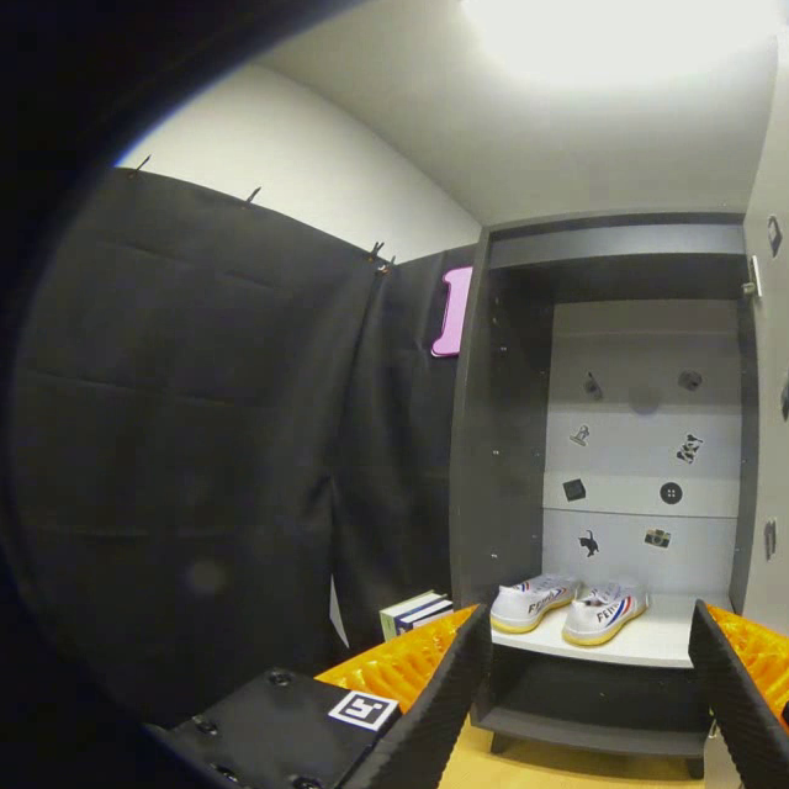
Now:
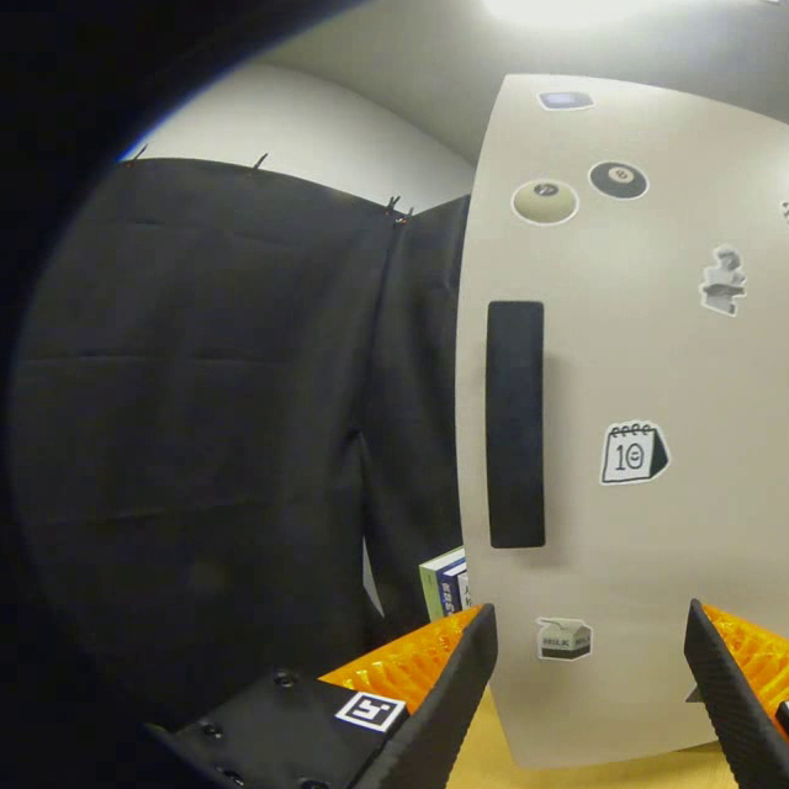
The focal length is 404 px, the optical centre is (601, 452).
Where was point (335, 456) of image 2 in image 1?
[309, 498]
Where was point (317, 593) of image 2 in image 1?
[287, 616]
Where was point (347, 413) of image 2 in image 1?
[321, 461]
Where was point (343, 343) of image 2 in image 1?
[322, 396]
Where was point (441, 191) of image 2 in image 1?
[426, 241]
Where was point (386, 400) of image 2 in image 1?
[356, 453]
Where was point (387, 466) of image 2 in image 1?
[354, 511]
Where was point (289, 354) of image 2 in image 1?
[273, 402]
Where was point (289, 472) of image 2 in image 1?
[268, 509]
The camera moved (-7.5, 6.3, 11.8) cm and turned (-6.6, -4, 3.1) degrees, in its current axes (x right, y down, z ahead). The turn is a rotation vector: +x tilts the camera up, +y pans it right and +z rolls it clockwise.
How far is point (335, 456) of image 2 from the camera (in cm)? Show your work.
Match in image 1: (309, 498)
Lens distortion: too large to triangulate
Estimated depth ~ 79.1 cm
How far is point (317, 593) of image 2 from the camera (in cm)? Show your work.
Match in image 1: (287, 616)
Lens distortion: too large to triangulate
Estimated depth ~ 72.0 cm
